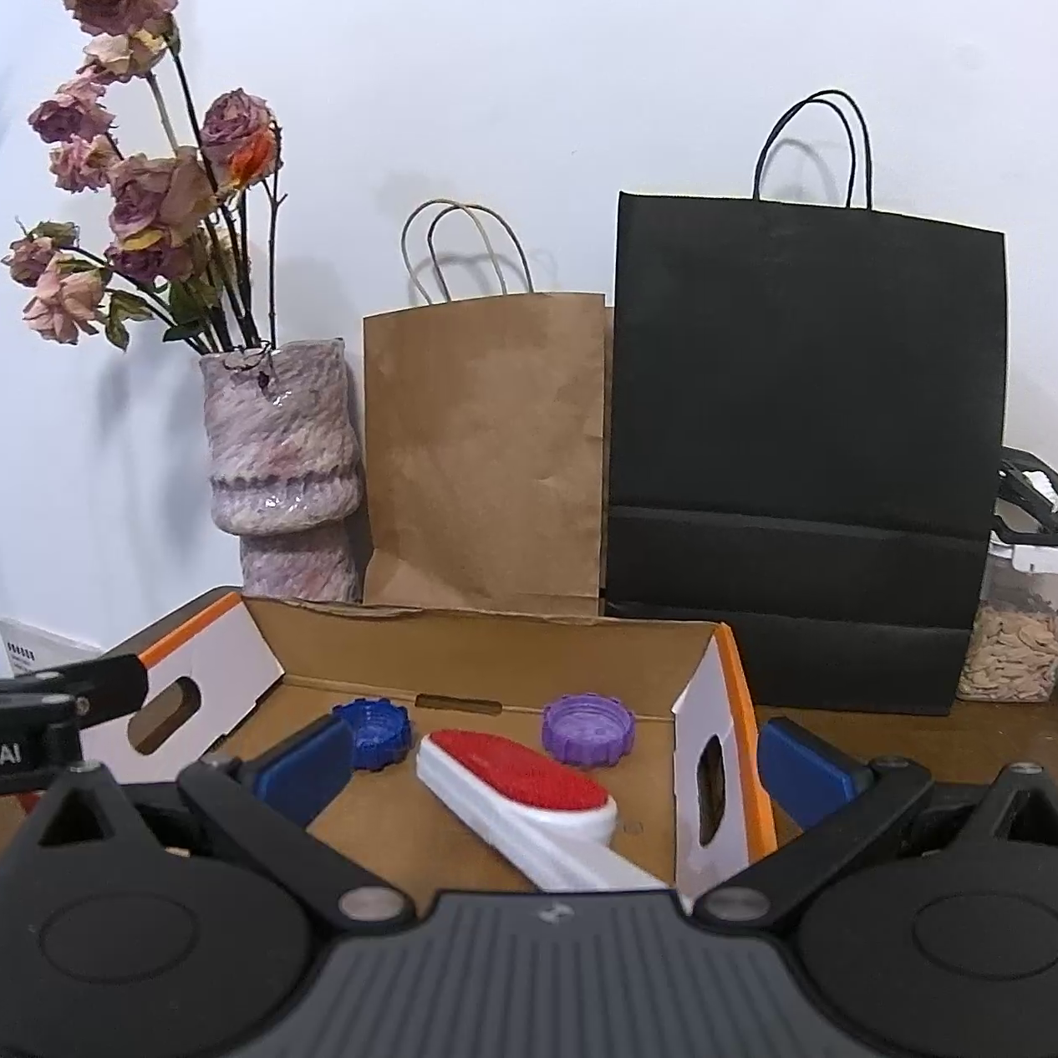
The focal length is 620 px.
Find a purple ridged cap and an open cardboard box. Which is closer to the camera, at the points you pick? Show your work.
Purple ridged cap: at (587, 729), depth ≈ 34.2 cm
Open cardboard box: at (472, 631), depth ≈ 38.1 cm
Compare the depths: 34.2 < 38.1
Closer to the camera: purple ridged cap
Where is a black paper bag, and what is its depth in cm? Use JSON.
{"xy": [802, 439], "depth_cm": 34.7}
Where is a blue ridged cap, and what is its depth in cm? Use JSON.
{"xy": [373, 733], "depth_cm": 33.4}
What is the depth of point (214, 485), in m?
0.445
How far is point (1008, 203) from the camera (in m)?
0.333
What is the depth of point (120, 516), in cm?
66.1
